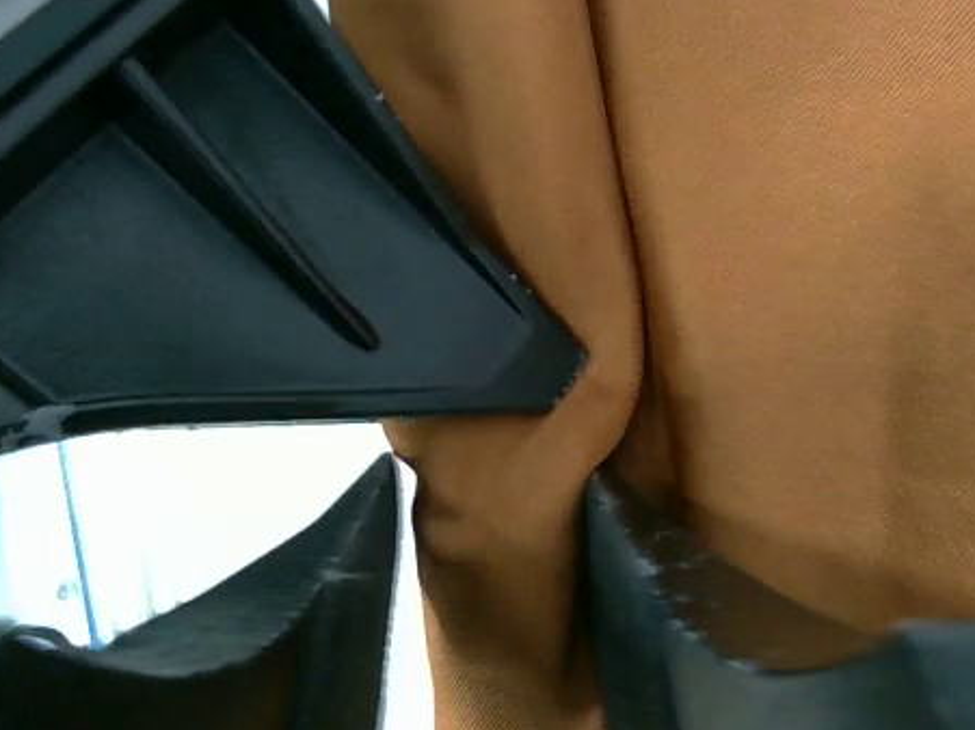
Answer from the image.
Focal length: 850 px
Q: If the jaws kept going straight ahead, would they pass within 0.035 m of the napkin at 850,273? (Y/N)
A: N
